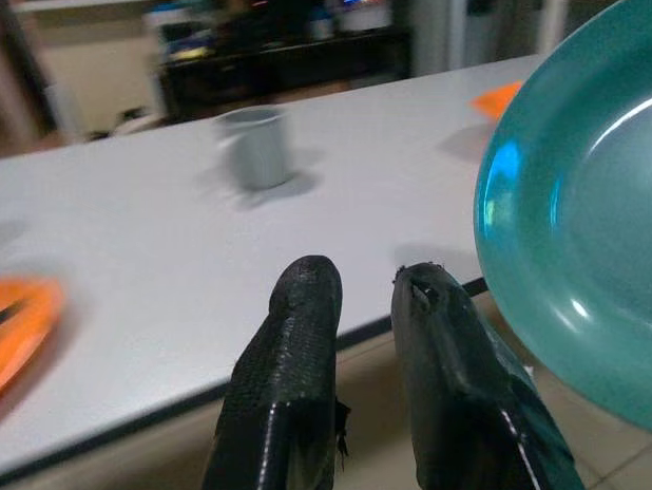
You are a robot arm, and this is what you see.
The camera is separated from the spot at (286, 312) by 2.9 inches.
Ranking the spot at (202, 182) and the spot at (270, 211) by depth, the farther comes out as the spot at (202, 182).
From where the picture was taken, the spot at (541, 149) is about 8.6 inches away.
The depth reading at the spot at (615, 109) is 8.2 inches.
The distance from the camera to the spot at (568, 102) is 8.4 inches.
